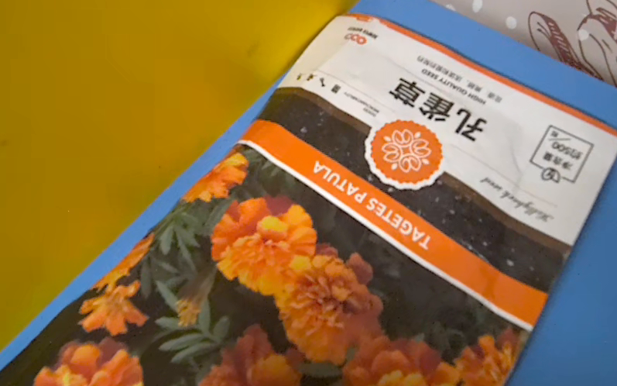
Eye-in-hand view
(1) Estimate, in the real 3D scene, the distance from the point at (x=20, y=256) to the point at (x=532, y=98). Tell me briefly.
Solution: The distance from the point at (x=20, y=256) to the point at (x=532, y=98) is 6.1in.
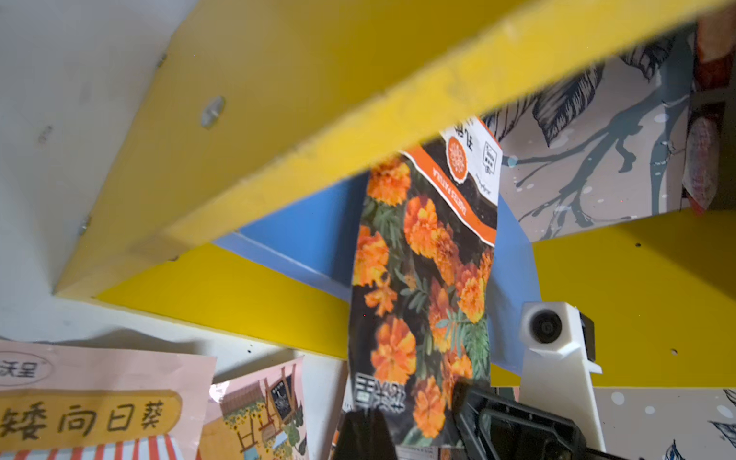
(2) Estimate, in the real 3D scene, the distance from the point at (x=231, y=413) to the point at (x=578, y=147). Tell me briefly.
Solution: The distance from the point at (x=231, y=413) to the point at (x=578, y=147) is 24.8in.
